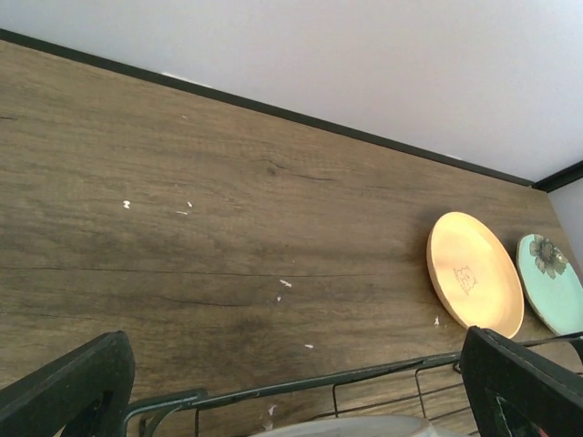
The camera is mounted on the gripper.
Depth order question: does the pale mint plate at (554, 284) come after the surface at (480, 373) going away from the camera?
Yes.
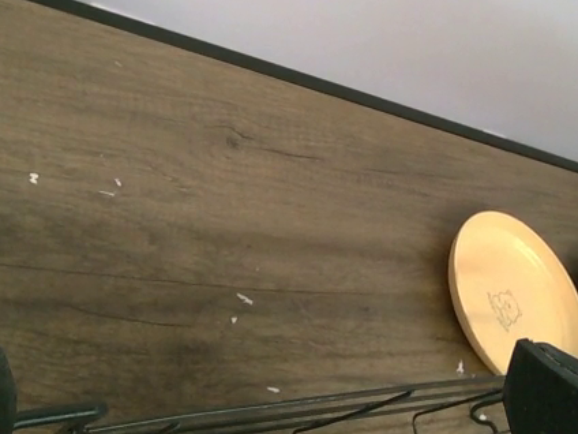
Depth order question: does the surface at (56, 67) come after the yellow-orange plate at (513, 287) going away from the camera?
No.
